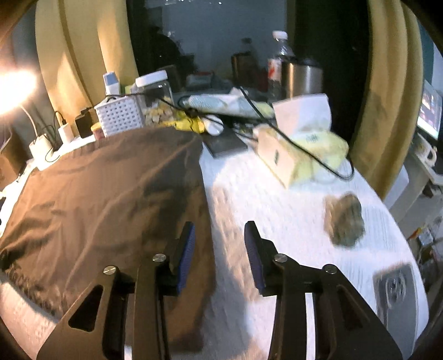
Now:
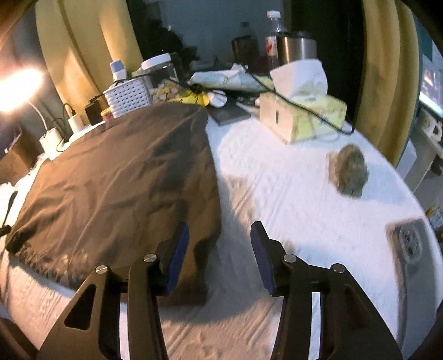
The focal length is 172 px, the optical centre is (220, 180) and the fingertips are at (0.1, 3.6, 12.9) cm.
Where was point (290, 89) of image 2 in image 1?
[294, 128]
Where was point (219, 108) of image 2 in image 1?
[214, 136]
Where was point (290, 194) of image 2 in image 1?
[285, 246]
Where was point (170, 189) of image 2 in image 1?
[163, 236]
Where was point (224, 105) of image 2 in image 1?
[220, 134]
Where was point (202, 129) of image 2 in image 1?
[197, 162]
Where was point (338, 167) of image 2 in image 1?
[335, 217]
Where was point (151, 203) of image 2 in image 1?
[144, 251]
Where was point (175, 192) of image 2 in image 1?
[168, 240]
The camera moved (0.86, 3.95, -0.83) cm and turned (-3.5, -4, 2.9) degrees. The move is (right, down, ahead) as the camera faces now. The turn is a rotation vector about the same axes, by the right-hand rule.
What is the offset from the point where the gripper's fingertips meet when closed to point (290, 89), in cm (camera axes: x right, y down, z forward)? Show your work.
Match in image 1: (294, 128)
Lens distortion: too large to triangulate
Depth by eye ≈ 20.0 cm
Right of the camera ≈ 9.8 cm
Down from the camera ≈ -12.6 cm
From the fingertips = (right, down, depth) - fingertips = (9.8, -12.6, 20.0) - (0.1, 3.6, 12.9) = (9.7, -16.2, 7.1) cm
Is that point where the fingertips would close? no
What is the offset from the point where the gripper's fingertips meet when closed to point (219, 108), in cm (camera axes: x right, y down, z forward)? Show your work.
Match in image 1: (214, 136)
Lens distortion: too large to triangulate
Depth by eye ≈ 31.7 cm
Right of the camera ≈ -0.2 cm
Down from the camera ≈ -14.2 cm
From the fingertips = (right, down, depth) - fingertips = (-0.2, -14.2, 31.7) - (0.1, 3.6, 12.9) = (-0.3, -17.8, 18.8) cm
Is that point where the fingertips would close? no
